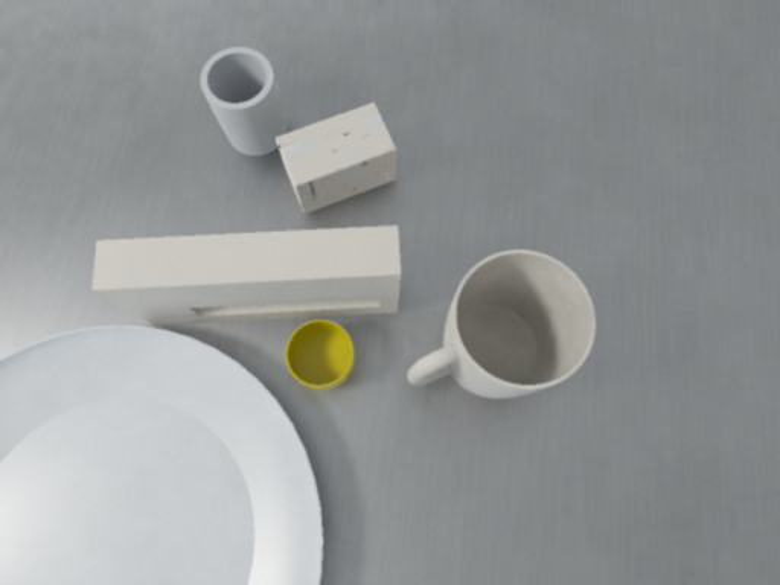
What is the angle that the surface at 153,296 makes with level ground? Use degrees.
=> approximately 90°
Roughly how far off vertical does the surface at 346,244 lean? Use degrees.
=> approximately 90°
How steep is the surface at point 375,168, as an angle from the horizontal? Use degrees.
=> approximately 90°
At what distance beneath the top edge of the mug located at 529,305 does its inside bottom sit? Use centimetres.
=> approximately 9.5 cm
